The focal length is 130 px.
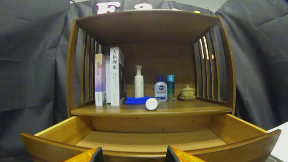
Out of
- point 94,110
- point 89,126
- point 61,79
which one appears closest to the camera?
point 94,110

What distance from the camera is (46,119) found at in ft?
2.21

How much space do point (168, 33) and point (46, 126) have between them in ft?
3.24

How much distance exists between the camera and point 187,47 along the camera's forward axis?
0.72 metres

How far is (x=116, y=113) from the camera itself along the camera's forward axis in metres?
0.35

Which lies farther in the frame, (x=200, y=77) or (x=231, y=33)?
(x=231, y=33)

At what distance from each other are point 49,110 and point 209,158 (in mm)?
953

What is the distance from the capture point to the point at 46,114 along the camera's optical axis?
0.68 meters

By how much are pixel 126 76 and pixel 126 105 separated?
10.44 inches

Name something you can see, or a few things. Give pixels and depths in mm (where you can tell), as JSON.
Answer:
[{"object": "worktop", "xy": [190, 108]}, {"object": "tall white pump bottle", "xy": [138, 81], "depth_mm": 598}, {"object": "teal bottle", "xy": [170, 86], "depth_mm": 608}, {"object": "little lidded ceramic cup", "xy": [187, 92], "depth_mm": 603}, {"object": "drawer", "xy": [149, 148], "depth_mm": 331}, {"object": "blue cloth", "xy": [137, 100], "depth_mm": 532}]

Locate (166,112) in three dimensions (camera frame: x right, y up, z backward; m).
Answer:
(0.066, -0.101, -0.361)

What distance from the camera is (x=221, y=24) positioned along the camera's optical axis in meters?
0.38

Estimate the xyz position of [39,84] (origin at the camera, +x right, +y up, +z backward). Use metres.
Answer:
(-0.728, 0.002, -0.696)

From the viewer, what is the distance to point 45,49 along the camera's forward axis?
0.79 meters

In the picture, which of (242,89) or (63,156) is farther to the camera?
(242,89)

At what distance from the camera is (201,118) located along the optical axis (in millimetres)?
447

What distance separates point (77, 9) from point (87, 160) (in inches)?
61.19

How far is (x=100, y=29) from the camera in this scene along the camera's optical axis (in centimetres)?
50.2
